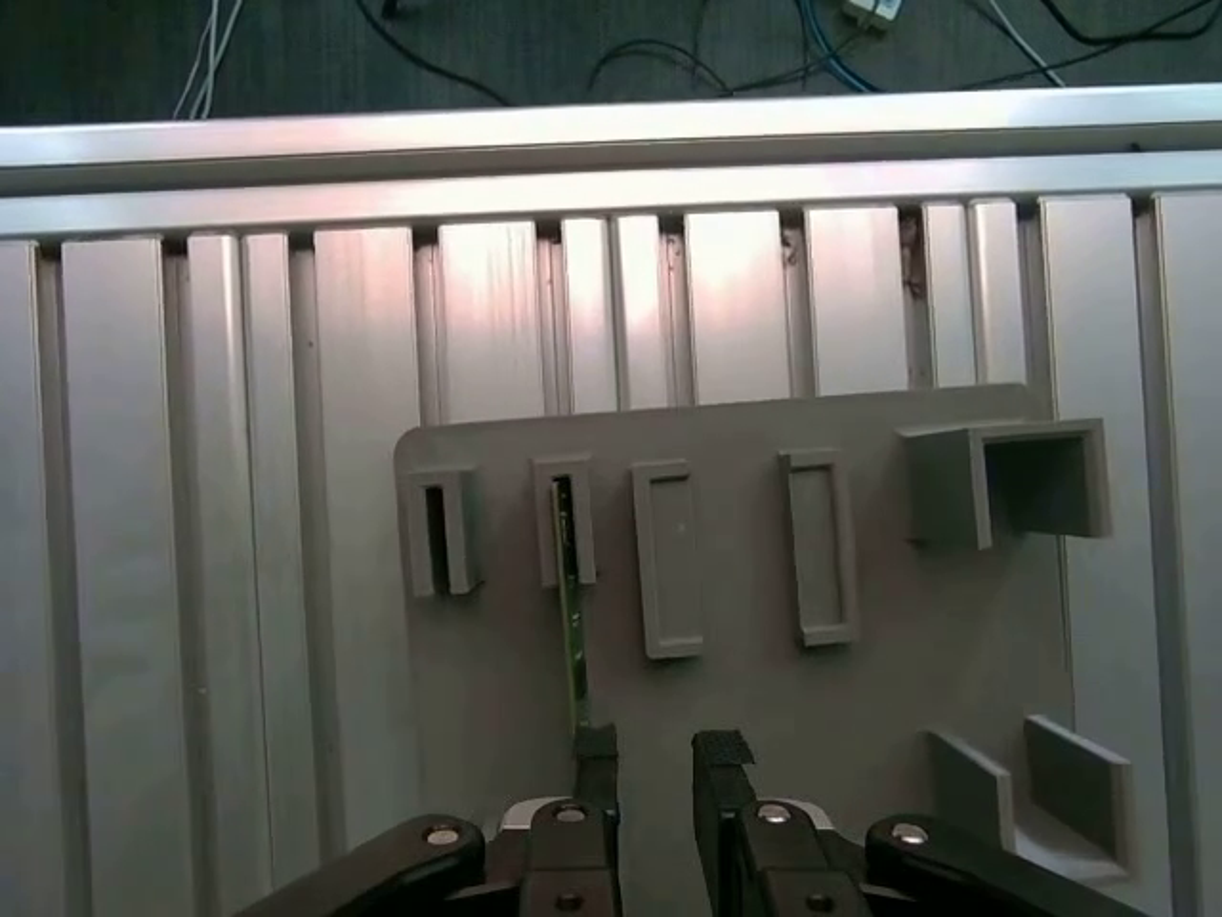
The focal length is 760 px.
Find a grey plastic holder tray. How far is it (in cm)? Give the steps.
Location: (783, 593)
Edge pixels: (414, 679), (1064, 634)
Size in pixels = √((1064 - 414)² + (679 - 634)²) = 652 px
Physical size ≈ 20.7 cm
Depth = focal length × physical size / size in pixels = 760 × 20.7 / 652 = 24.1 cm
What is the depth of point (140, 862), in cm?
23.4
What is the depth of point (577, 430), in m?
0.236
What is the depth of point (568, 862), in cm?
9.8
